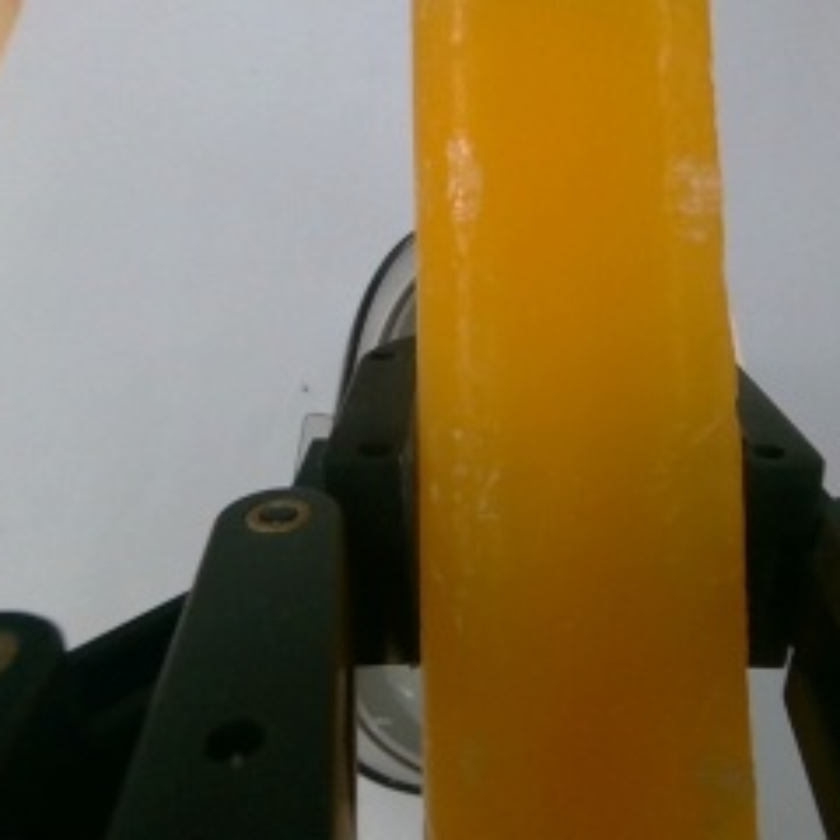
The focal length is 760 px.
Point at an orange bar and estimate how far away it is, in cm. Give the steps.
Pixel: (579, 481)
Opposite edges: (420, 424), (731, 415)
Size in pixels = √((731 − 420)² + (424 − 415)²) = 311 px
Actual size ≈ 3.1 cm
Distance from the camera = focal length × actual size ÷ size in pixels = 760 × 3.1 ÷ 311 = 7.6 cm
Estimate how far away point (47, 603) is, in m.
0.216
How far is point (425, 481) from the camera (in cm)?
7.7
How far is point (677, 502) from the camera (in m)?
0.075
